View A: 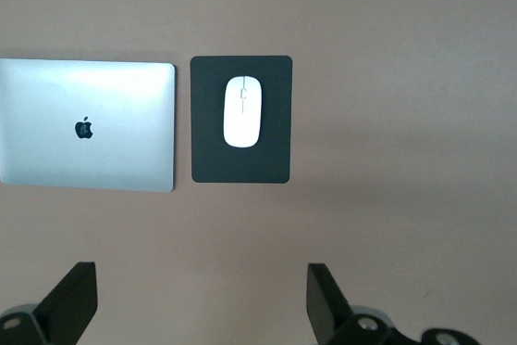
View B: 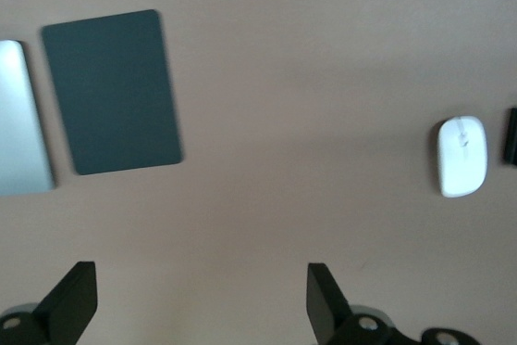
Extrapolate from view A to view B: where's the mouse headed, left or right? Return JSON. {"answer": "right"}
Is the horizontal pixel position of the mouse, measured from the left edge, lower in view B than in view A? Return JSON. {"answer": "no"}
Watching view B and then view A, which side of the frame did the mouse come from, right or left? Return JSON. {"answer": "right"}
